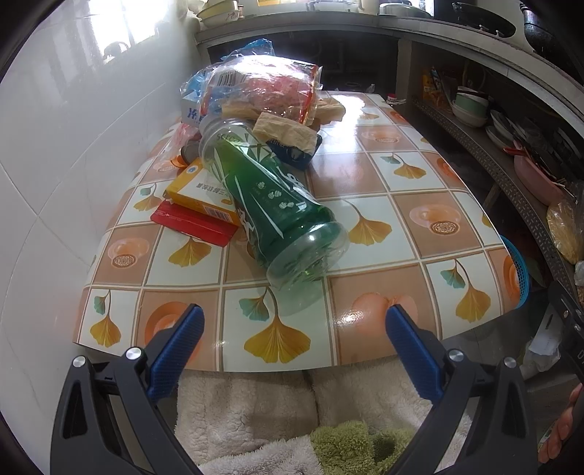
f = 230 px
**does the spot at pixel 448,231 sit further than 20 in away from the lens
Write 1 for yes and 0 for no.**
0

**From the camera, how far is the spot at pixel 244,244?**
around 9.2 in

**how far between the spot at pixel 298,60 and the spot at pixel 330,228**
around 58.9 in

